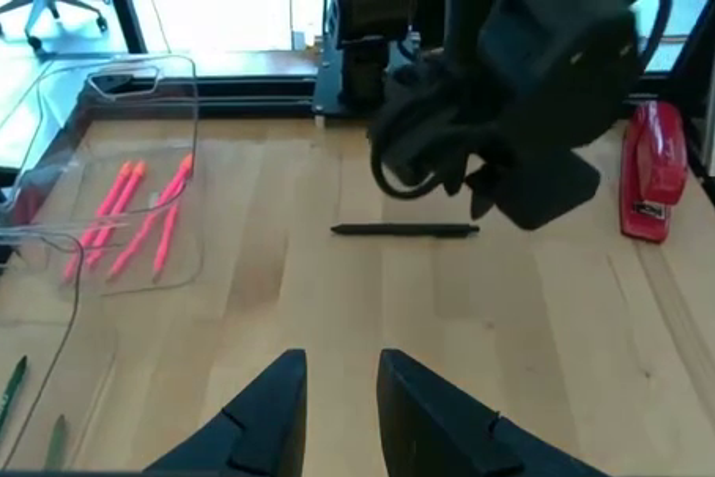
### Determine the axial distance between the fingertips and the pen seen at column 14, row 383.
277 millimeters

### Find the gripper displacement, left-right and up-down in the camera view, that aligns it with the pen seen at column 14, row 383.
250 millimeters left / 166 millimeters down

